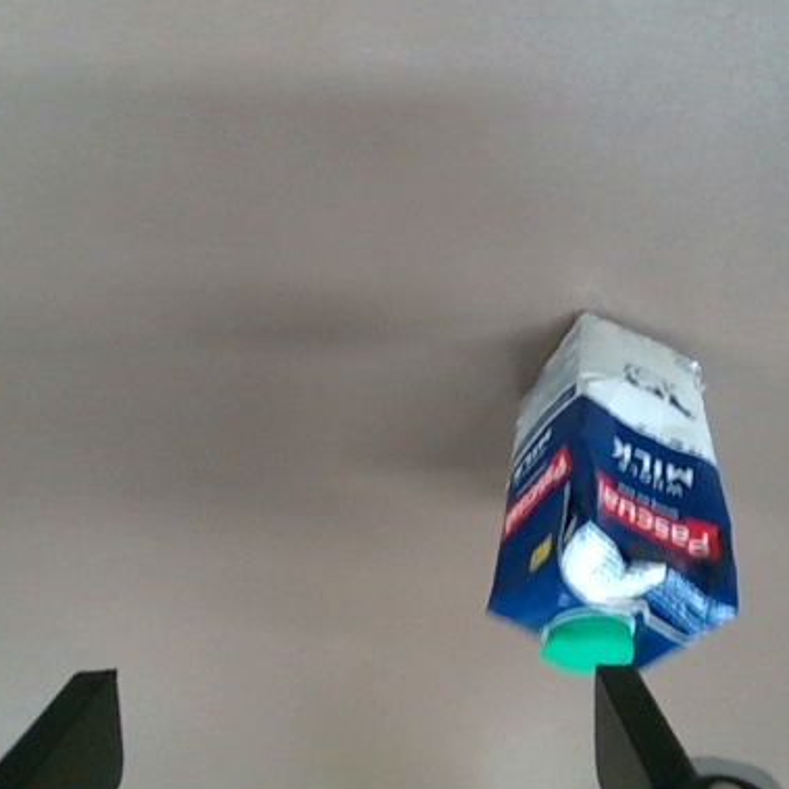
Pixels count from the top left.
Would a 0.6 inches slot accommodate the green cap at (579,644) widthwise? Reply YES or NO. NO
